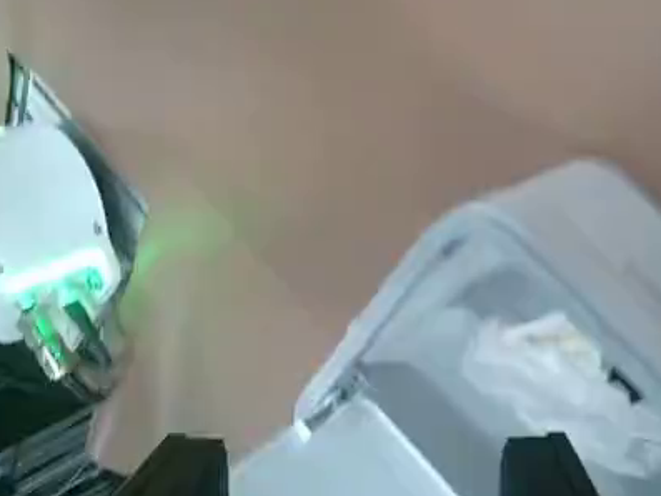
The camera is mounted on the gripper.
**How far is the surface at <615, 362> from me, looking through this camera? Report lengths in m.**
0.175 m

**From where this photo was taken, how far away is the surface at <168, 300>? Report lengths in m.**
0.541 m

**Need depth of the surface at <277, 175> from the camera. Report lengths in m.**
0.414 m

**The surface at <641, 132> vs the surface at <245, 97>: is the first one nearer the camera?**
yes

**At what distance from the camera does the surface at <312, 338> appear? Report lengths in m.**
0.437 m

**From where this photo was taken, how far away is the surface at <149, 268>? Report lengths in m.**
0.549 m

